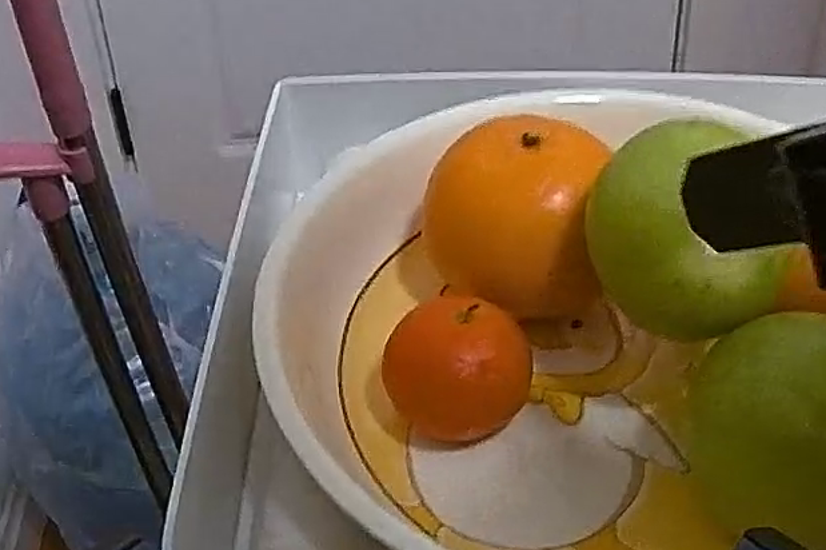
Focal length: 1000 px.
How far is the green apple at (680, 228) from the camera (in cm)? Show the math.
True span ≈ 5.1 cm
Edges: (644, 129), (720, 333)
Span in the image = √((720 - 644)² + (333 - 129)²) = 218 px
Distance from the camera = focal length · true span / span in the image = 1000 · 5.1 / 218 = 23.4 cm
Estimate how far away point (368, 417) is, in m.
0.258
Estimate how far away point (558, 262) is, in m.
0.261
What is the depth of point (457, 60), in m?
1.294
